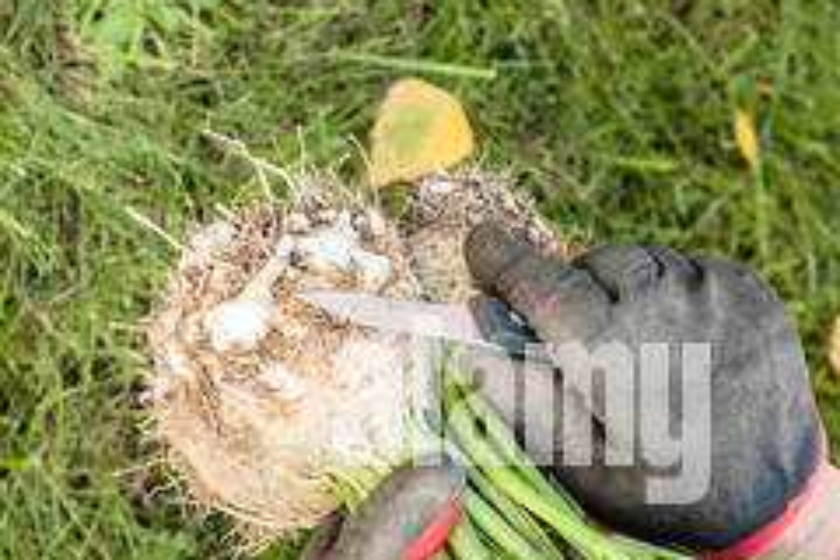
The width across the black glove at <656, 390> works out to 12.5 centimeters.
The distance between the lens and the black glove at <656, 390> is 88.6 centimeters.
